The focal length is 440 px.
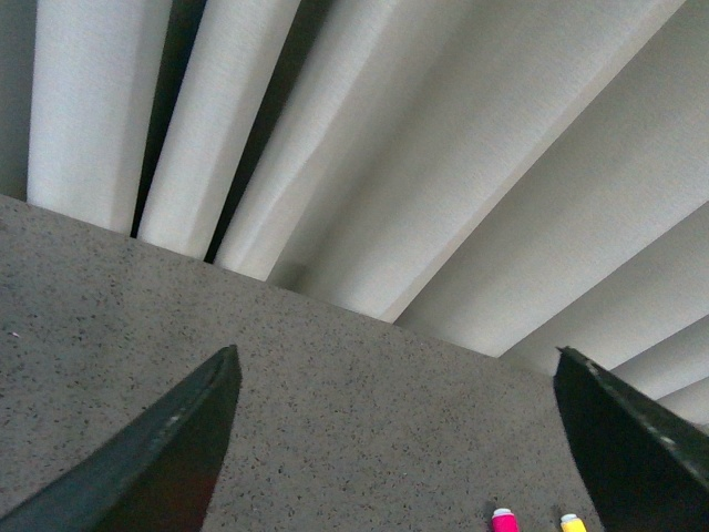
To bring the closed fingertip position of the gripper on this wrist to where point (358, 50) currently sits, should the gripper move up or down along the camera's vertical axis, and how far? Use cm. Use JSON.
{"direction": "up", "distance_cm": 14.3}

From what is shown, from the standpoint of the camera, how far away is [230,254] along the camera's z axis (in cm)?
35.3

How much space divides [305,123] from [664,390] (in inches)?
22.00

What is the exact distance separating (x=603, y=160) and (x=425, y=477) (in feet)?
0.887

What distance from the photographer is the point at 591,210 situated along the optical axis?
350 millimetres

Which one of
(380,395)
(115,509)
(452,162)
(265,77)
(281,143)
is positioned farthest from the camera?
(380,395)

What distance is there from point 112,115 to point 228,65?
79 millimetres

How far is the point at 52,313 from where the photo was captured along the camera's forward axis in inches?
10.18

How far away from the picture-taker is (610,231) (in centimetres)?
34.9

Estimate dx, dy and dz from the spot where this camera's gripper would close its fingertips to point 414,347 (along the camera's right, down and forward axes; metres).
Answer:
(0.048, 0.049, 0.314)

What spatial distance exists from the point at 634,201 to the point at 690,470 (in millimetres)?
326

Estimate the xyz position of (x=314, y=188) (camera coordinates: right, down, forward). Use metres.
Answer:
(-0.029, -0.059, 0.315)

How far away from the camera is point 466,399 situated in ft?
1.317

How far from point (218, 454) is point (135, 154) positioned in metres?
0.262

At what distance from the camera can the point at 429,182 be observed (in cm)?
33.7

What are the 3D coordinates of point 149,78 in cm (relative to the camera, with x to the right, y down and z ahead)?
(-11.9, -11.3, 25.5)

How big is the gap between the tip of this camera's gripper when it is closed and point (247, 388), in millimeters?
215

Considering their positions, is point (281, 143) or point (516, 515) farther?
point (516, 515)

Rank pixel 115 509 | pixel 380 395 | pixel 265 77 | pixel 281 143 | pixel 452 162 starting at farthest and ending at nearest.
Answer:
pixel 380 395, pixel 452 162, pixel 281 143, pixel 265 77, pixel 115 509

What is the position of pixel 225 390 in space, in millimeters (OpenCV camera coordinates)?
(-26, 24, 88)

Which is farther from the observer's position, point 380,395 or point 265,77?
point 380,395

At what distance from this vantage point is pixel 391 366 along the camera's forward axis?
1.247 feet

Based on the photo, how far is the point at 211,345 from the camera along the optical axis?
0.985 ft

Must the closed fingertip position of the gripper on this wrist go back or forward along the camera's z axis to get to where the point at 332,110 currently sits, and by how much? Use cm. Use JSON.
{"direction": "forward", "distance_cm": 16.2}

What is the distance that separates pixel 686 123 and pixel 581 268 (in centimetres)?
12.8

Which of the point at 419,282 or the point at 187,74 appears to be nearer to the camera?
the point at 187,74

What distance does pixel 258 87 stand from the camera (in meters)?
0.263
